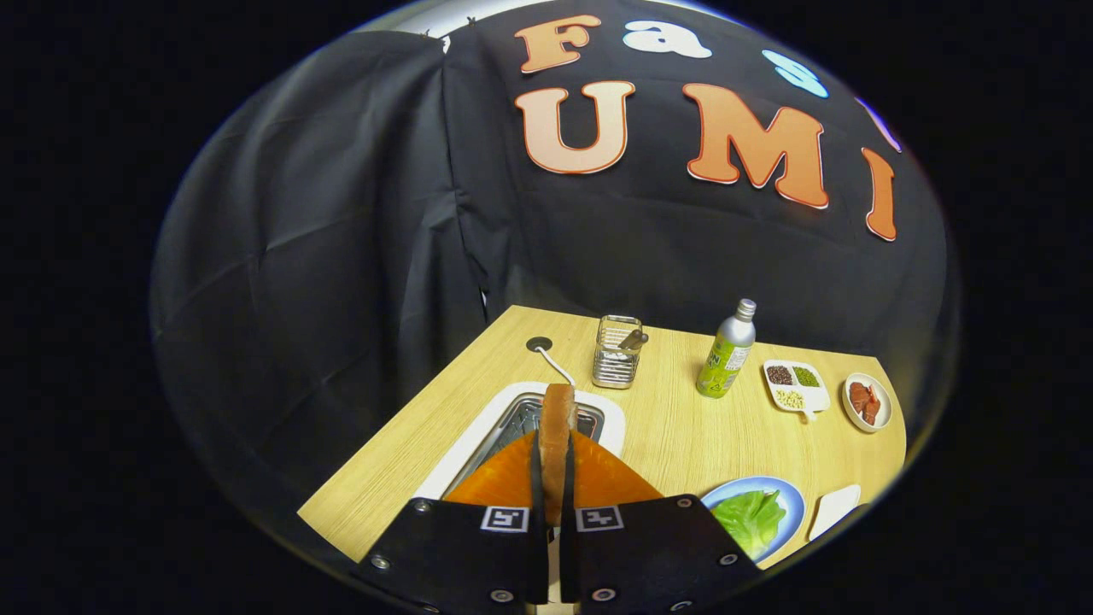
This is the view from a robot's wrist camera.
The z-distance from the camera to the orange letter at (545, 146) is 24.4 inches.
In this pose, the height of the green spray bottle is 7.7 inches.
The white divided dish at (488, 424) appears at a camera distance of 8.3 inches.
